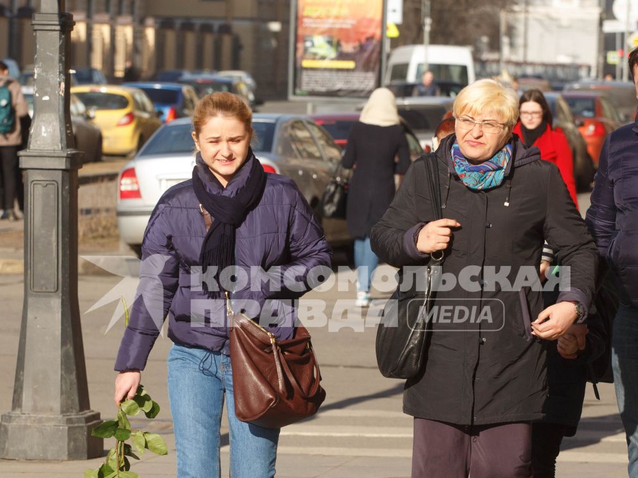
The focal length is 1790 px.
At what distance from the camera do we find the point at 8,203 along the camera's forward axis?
22.4 m

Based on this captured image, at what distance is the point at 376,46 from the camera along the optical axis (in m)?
34.6

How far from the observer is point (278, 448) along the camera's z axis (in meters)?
9.64

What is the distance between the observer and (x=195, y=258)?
5.49 meters

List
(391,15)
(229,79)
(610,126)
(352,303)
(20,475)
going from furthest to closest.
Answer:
(229,79) → (391,15) → (610,126) → (352,303) → (20,475)

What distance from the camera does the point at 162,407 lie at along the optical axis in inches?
433

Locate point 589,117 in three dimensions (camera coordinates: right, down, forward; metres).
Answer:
(4.81, -2.15, 31.81)

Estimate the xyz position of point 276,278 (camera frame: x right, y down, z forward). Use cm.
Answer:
(-13, 12, 550)

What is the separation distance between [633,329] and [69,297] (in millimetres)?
3821

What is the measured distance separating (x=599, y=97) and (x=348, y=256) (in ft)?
48.8

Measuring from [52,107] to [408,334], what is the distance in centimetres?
403

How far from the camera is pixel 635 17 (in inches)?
1397

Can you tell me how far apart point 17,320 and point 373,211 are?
3.03m

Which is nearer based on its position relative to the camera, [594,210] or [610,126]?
[594,210]

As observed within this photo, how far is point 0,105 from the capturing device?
21.5 meters

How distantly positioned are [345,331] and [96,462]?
5564 millimetres

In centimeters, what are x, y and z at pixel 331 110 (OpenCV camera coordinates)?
(25, -259, 3595)

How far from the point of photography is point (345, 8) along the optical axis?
34.6 meters

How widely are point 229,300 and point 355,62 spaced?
29.6 metres

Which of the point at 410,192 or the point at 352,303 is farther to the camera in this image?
the point at 352,303

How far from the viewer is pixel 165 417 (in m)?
10.7

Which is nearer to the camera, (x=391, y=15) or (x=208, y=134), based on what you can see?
(x=208, y=134)

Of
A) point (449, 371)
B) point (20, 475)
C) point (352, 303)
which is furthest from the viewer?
point (352, 303)
